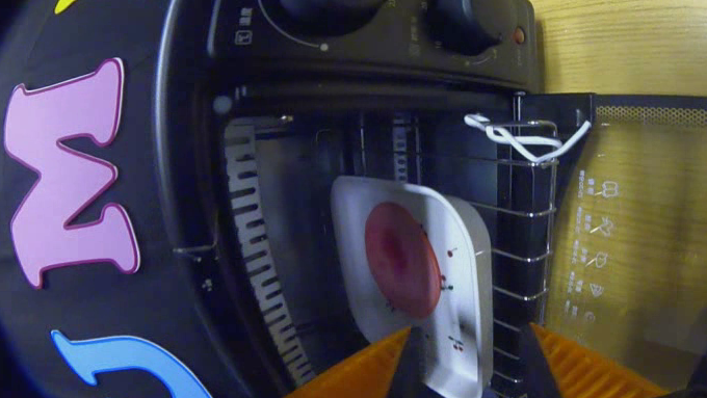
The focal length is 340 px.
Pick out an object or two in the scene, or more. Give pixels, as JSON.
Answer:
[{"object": "white square plate", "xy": [461, 297]}, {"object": "white cord", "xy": [524, 146]}, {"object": "wire rack", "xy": [523, 255]}, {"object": "black toaster oven", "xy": [357, 6]}]

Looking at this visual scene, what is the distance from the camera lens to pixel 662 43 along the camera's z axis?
3.94 inches

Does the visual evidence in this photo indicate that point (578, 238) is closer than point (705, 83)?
No

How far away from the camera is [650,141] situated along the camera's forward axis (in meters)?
0.12

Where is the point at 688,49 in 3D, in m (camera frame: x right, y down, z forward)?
(0.162, -0.093, 0.088)

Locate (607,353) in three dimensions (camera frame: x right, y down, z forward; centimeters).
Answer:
(16.2, 13.1, 15.8)

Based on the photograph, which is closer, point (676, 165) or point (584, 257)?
point (676, 165)

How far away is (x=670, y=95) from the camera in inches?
4.14

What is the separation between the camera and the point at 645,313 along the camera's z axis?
135 millimetres

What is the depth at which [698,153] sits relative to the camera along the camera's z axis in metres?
0.10

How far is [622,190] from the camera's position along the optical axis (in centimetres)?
14.0

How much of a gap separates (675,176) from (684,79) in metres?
0.06

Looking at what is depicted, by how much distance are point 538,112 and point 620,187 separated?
7.2cm

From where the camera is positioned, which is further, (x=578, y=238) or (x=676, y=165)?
(x=578, y=238)

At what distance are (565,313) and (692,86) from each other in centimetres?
18.7

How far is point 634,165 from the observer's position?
132 millimetres

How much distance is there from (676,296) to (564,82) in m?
0.17

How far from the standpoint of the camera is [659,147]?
0.385ft
